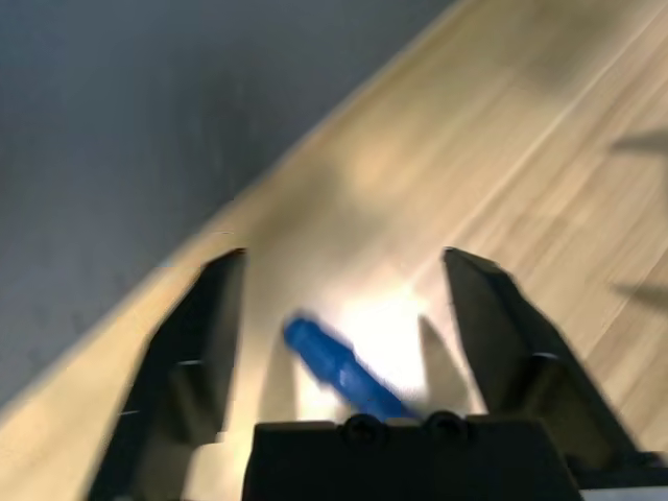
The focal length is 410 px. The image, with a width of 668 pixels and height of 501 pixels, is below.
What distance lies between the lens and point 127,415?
0.070m

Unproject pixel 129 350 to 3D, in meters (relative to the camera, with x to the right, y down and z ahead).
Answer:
(-0.101, 0.048, 0.203)

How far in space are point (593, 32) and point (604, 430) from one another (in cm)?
26.4

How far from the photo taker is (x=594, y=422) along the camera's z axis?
72mm

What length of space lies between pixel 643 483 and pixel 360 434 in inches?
1.67

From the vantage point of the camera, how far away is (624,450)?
0.067 m

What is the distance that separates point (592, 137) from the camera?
8.69 inches

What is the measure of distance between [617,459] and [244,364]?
0.548 ft

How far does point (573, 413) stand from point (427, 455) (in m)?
0.038

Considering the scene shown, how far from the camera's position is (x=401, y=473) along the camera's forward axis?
2.20 inches

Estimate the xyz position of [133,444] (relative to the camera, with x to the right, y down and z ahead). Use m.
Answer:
(-0.032, 0.031, 0.066)

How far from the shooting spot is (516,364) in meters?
0.088

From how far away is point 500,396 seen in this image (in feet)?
0.313

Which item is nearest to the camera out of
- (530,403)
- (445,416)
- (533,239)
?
(445,416)

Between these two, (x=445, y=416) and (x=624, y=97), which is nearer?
(x=445, y=416)

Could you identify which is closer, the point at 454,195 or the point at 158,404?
the point at 158,404

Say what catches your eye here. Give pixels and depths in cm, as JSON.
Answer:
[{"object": "blue handle", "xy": [331, 359], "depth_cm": 18.3}]

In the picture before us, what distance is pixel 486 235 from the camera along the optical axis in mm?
209
